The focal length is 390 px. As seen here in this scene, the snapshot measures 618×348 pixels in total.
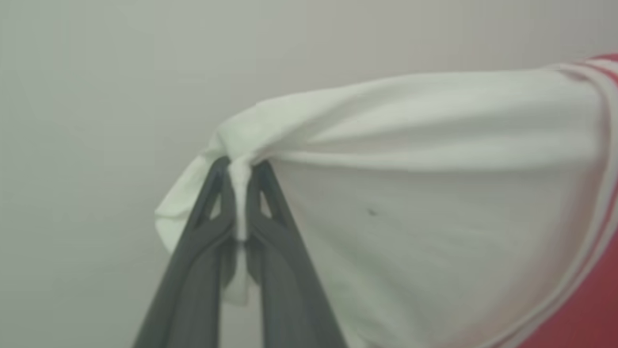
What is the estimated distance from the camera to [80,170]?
0.950 feet

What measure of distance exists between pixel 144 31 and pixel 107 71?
4.2 cm

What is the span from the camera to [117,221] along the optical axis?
31.1cm

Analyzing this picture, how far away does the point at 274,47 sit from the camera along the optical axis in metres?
0.263

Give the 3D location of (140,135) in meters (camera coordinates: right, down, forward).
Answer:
(-0.129, -0.029, 0.282)

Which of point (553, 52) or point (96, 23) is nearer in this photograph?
point (96, 23)

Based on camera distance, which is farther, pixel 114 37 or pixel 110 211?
pixel 110 211

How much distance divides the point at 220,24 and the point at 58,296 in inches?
11.38

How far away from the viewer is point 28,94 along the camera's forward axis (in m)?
0.261

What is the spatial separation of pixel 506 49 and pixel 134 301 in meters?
0.363

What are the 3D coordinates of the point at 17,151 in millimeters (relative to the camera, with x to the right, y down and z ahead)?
(-232, -17, 278)

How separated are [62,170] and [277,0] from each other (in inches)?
8.41

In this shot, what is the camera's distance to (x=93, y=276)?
332 mm

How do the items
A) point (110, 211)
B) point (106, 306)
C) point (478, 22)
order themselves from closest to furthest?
point (478, 22), point (110, 211), point (106, 306)

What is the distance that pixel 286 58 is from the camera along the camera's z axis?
267 mm

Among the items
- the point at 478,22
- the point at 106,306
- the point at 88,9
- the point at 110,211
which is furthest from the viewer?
the point at 106,306

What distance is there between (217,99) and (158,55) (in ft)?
0.170

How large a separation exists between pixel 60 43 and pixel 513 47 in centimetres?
31.7

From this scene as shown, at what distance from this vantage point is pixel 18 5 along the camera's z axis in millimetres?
235

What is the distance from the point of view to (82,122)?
273mm

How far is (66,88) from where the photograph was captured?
26.2 centimetres

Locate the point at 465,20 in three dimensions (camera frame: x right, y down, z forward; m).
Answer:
(0.104, -0.103, 0.267)

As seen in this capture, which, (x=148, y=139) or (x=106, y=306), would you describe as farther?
(x=106, y=306)
